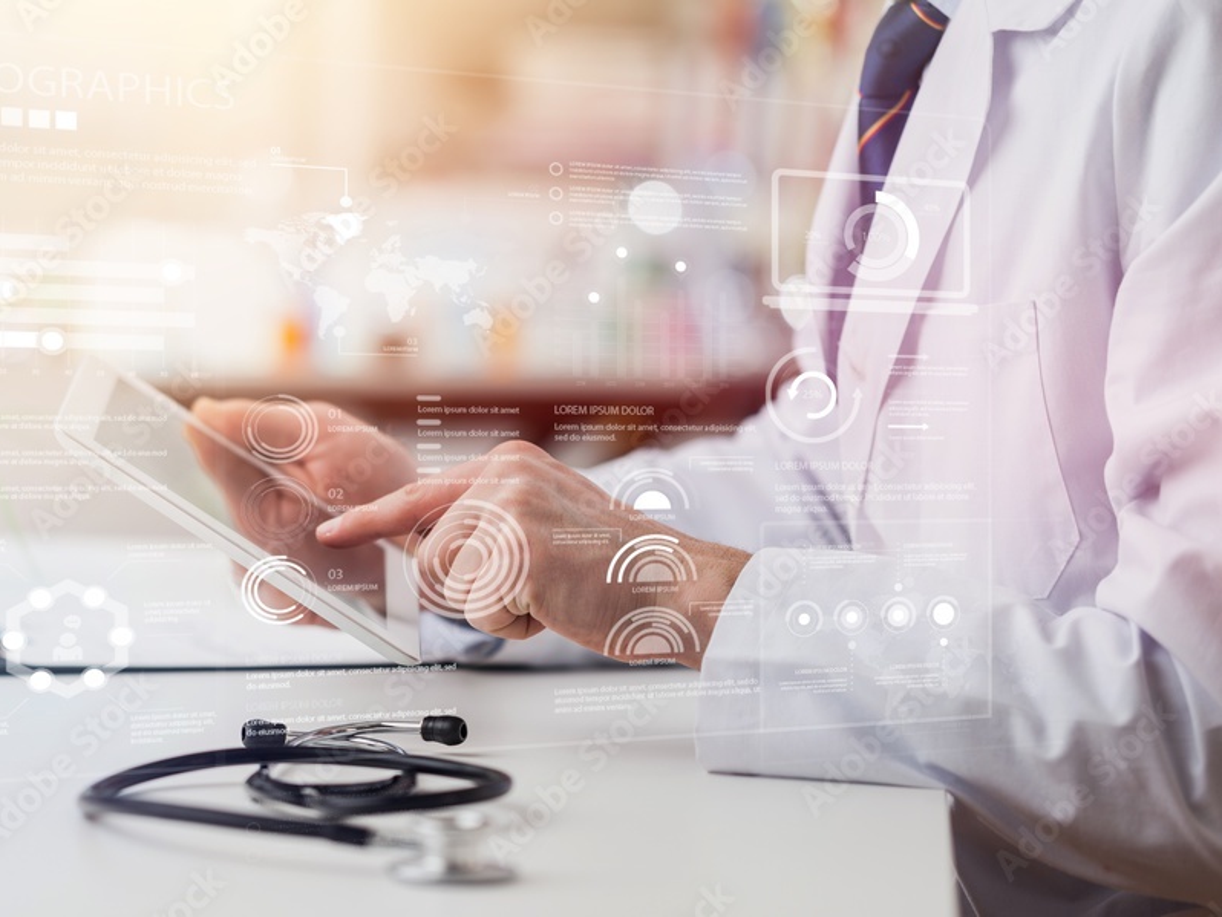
[request] Depth of the stethoscope tubing seen at column 322, row 804 from the viewer?
[reply] 73.5 cm
[request] how far the stethoscope chest piece seen at column 452, row 851 from the stethoscope seen at column 340, row 802
[reply] 6.1 cm
[request] Tell me the distance from the camera to the white tablet seen at column 205, row 512.
[reply] 77.0 cm
[request] Which is at a greater distance from the camera, pixel column 748, row 450 or the stethoscope seen at column 340, row 802?
[reply] pixel column 748, row 450
[request] Report the depth value at the stethoscope chest piece seen at column 452, row 851.
[reply] 70.6 cm
[request] distance between the white tablet seen at column 205, row 512 and the stethoscope tubing seen at column 322, row 804?
[reply] 14.9 cm
[request] what depth is pixel column 19, row 273 at
[reply] 74.2 cm
[request] How far away does pixel column 389, row 470 sit from the point where this was shot?
[reply] 79.8 cm
